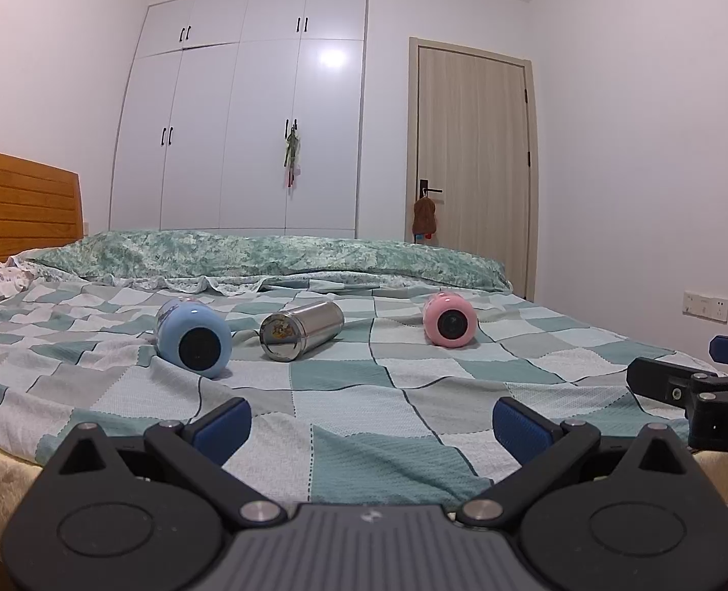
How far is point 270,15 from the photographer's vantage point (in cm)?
205.3

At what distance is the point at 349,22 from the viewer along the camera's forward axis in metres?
2.110

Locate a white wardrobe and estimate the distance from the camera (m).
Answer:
[238, 136], 2.161 m

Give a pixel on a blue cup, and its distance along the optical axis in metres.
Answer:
[194,336], 0.355 metres

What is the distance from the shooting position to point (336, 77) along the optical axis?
7.091 feet

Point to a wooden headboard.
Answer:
[19, 207]

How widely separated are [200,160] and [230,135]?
0.249m

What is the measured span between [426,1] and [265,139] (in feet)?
5.169

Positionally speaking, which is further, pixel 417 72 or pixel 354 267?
pixel 417 72

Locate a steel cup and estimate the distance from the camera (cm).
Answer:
(301, 331), 45.9 cm

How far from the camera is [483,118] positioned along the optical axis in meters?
2.276

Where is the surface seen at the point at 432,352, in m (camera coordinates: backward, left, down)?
(-0.509, -0.094, 0.077)

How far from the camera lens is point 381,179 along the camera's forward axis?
227.1cm

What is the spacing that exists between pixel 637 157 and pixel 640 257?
500mm

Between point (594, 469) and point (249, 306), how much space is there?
2.461 ft

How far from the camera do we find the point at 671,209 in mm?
1240

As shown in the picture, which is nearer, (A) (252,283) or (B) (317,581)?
(B) (317,581)

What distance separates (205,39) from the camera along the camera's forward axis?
2.035m

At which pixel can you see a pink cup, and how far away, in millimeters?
[449, 320], 552 millimeters

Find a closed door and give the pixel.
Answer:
(472,171)

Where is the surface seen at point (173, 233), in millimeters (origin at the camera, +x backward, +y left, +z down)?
(-1281, 710, -233)

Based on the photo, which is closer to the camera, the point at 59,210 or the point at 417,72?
the point at 59,210

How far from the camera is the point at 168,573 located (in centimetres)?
3.9
